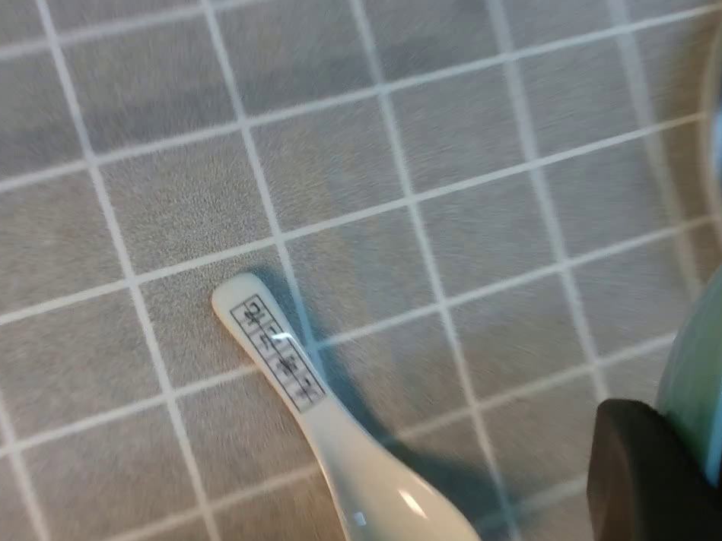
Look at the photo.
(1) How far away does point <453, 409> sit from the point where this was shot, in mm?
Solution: 224
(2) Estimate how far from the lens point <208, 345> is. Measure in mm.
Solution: 211
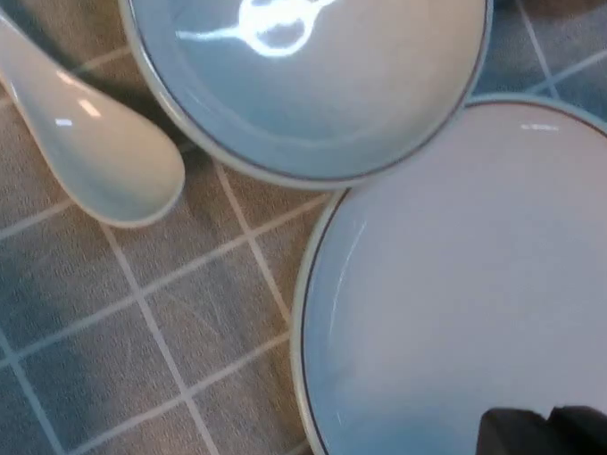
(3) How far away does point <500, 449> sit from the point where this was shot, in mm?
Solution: 108
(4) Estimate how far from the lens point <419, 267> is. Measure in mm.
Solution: 309
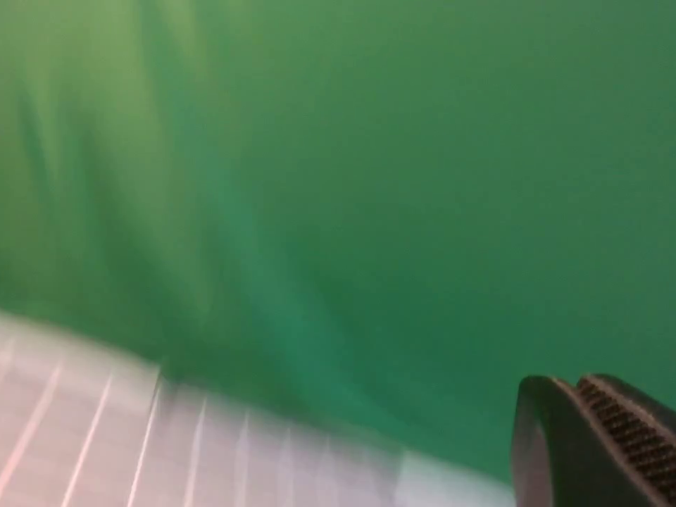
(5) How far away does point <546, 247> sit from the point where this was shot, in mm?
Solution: 653
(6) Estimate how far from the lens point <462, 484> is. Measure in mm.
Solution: 723
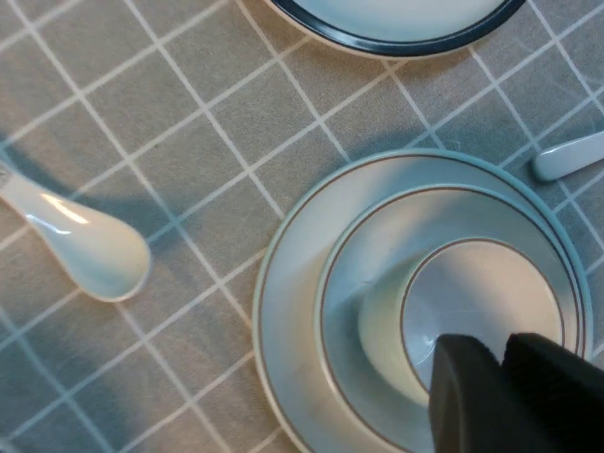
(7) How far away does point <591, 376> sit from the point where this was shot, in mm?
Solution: 103
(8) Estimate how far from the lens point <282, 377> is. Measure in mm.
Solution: 279
